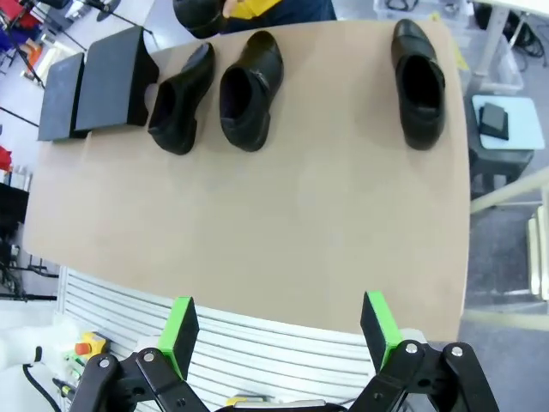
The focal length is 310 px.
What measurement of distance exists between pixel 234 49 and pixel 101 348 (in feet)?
2.772

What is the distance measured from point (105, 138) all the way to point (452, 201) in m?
0.791

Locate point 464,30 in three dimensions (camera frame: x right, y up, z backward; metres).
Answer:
(0.967, 0.926, -1.175)

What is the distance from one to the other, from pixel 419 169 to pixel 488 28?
0.657 metres

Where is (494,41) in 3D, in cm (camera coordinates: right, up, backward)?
(67.4, 52.3, -67.4)

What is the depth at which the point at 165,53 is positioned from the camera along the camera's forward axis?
0.700 metres

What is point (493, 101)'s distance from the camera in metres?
0.813

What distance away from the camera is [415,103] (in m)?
0.406

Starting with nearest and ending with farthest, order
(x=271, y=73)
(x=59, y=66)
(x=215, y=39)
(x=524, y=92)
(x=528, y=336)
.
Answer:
(x=271, y=73) → (x=215, y=39) → (x=59, y=66) → (x=528, y=336) → (x=524, y=92)

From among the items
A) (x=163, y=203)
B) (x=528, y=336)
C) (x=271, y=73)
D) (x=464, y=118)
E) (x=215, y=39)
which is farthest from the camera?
(x=528, y=336)

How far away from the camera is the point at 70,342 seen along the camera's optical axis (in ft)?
2.440

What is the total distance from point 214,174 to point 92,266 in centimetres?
38.9

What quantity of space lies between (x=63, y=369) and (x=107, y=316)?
9.87 inches

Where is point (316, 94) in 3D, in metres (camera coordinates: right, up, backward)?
(0.078, 0.217, -0.543)

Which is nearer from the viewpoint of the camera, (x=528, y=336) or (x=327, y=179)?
(x=327, y=179)

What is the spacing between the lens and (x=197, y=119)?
2.033 feet

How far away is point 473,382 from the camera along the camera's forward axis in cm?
7.1

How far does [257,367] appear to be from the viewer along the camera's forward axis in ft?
2.029

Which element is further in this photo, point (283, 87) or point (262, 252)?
point (283, 87)

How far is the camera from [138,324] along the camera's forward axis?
741mm

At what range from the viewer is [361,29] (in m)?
0.537

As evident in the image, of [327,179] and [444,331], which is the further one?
[327,179]

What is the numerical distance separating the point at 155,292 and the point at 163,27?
2311 mm
